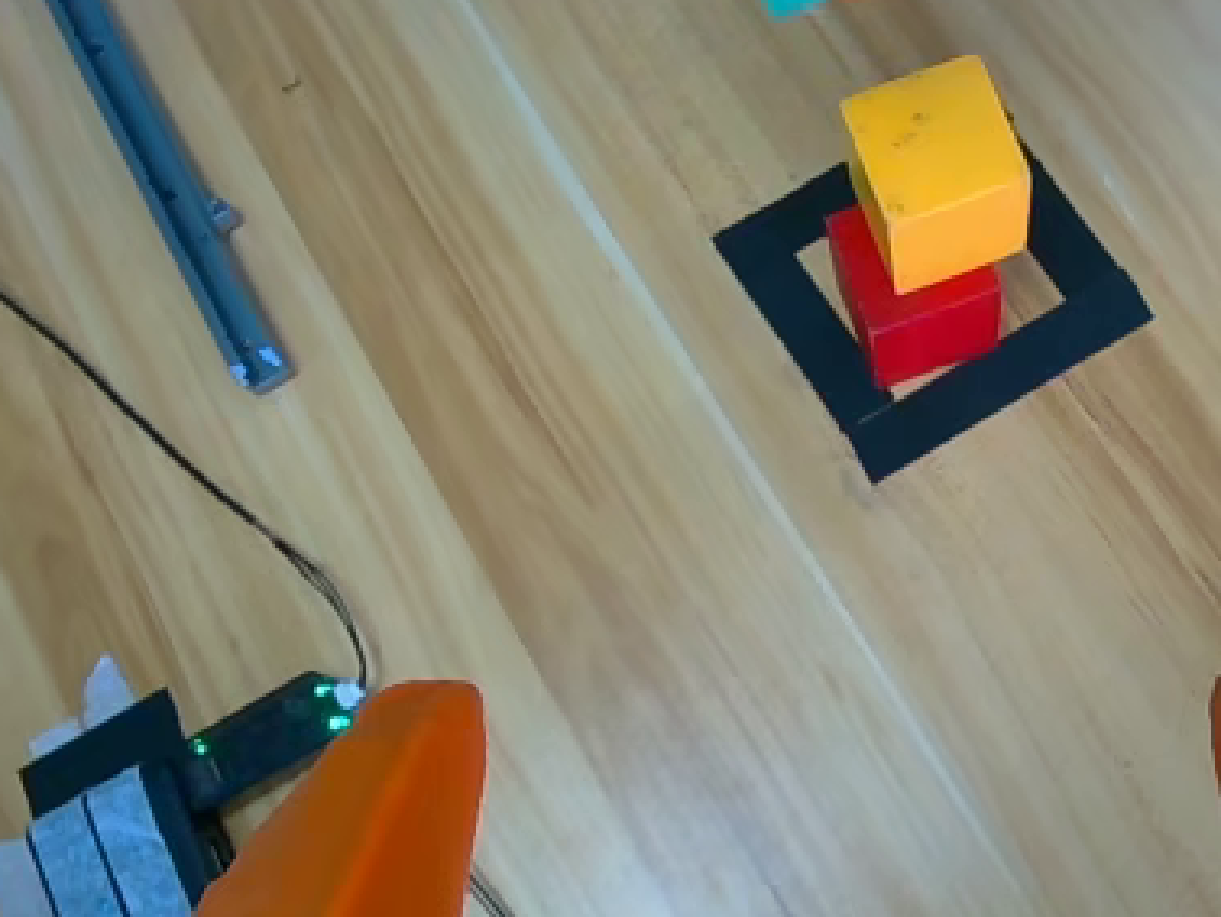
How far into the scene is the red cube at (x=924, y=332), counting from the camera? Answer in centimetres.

The camera is 37.3 centimetres from the red cube at (x=924, y=332).

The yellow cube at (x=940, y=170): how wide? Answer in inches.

I'd put it at 1.7 inches.

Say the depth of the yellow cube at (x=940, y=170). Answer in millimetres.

Close to 326 millimetres.

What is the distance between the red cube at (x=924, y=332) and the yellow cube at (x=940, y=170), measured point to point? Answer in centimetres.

5.6 centimetres

